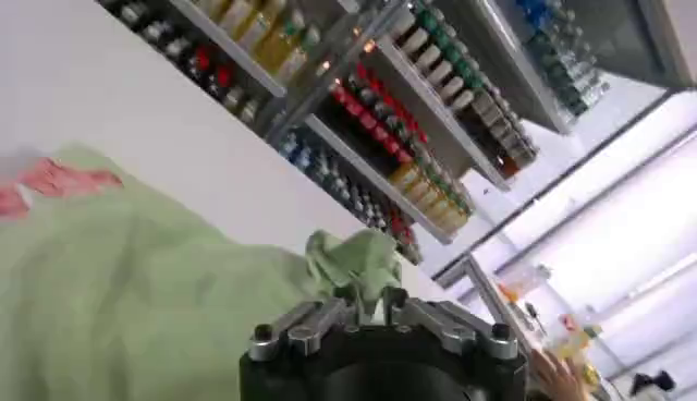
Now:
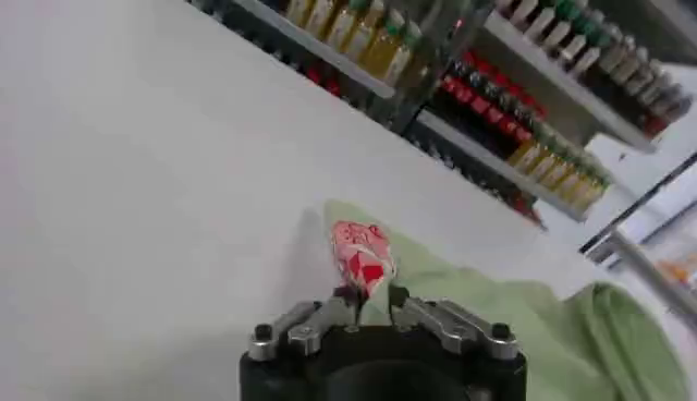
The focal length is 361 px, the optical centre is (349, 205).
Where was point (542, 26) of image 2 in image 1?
[428, 61]
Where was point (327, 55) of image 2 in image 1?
[219, 38]
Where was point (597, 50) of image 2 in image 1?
[471, 93]
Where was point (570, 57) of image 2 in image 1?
[449, 93]
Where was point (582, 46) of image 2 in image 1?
[459, 86]
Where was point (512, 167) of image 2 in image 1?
[392, 185]
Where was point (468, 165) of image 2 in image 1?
[354, 177]
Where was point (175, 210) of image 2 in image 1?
out of view
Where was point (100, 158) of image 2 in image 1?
out of view
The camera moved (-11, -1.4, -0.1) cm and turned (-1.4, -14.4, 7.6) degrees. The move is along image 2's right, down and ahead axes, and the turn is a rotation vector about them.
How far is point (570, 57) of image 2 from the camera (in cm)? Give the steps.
Same point in image 1: (449, 93)
Lens distortion: small
Without the rotation = (449, 93) rotated by (1.4, 14.4, -7.6) degrees = (538, 51)
Shift in x = 538 - 570 = -32 px
Pixels from centre = 538 - 349 = 189 px
Depth = (focal length * move right - pixels from centre * move ahead) / shift = (361 * (-11) - 189 * (-0.1)) / (-32) = (-3971 - (-18.9)) / (-32) = -3952.1 / (-32) = 123.5 cm
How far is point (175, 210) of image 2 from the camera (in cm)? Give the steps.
Same point in image 1: out of view, so can't triangulate
Depth by eye: about 20.2 cm
